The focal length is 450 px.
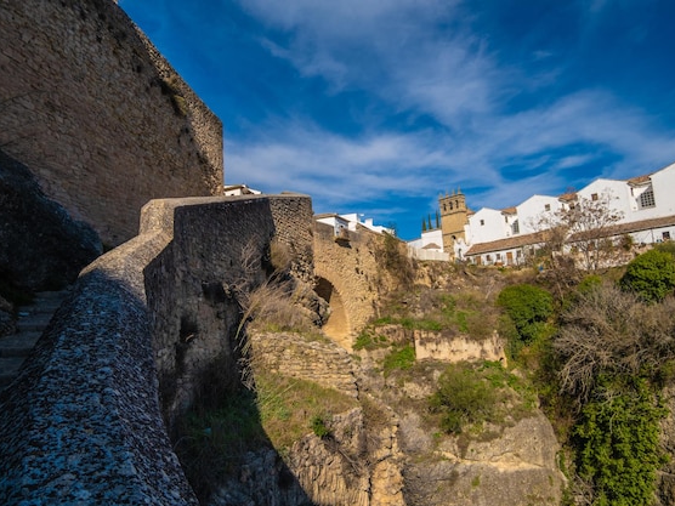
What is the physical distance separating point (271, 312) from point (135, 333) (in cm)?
588

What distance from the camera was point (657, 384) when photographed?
46.6ft

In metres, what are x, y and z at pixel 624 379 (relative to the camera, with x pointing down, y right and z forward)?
(4.11, 9.33, 14.71)

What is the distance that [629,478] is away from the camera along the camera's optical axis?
43.9 feet

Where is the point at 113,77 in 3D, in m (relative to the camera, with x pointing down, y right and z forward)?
(-3.87, -4.93, 9.76)

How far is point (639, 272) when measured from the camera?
701 inches

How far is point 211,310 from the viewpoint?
22.3 ft

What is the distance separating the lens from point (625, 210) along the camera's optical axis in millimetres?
29666

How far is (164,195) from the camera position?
37.7 ft

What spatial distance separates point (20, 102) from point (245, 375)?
5.87 metres

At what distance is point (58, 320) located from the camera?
2.44m

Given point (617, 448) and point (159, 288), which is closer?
point (159, 288)

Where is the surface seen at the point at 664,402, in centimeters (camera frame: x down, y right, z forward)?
(457, 1001, 1387)

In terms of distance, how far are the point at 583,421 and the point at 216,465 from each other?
14893mm

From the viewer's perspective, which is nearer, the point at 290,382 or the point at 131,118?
the point at 290,382

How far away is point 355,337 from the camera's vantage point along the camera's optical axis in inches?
746

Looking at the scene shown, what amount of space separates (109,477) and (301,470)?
5.02 m

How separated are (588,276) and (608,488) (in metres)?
9.58

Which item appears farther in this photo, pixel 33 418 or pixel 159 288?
pixel 159 288

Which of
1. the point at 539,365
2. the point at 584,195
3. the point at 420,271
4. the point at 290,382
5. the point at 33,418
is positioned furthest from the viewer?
the point at 584,195

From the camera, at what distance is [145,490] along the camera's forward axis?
1373 millimetres

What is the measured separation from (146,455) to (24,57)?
337 inches

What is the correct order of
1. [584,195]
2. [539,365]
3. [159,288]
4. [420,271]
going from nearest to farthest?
[159,288], [539,365], [420,271], [584,195]
